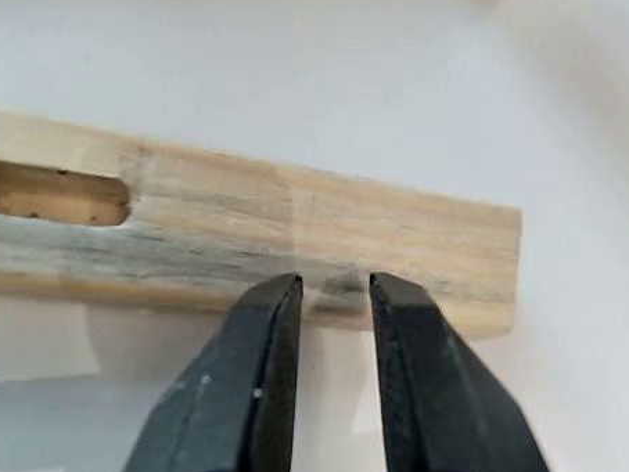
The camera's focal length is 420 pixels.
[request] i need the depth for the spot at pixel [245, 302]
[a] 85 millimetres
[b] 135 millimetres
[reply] a
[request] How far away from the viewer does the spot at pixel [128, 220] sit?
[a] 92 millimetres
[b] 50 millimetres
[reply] a
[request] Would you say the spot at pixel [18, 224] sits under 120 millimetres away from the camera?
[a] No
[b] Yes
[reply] b
